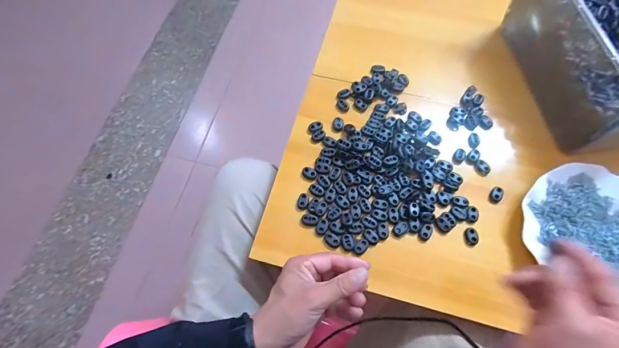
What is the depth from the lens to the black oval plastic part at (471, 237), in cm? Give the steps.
Edge pixels: (471, 227), (471, 246)
True span across the line of sight ≈ 2.4 cm
Span in the image = 246 - 227 = 19 px
Focal length ≈ 330 px
Depth = focal length * true span / span in the image = 330 * 2.4 / 19 = 41.7 cm
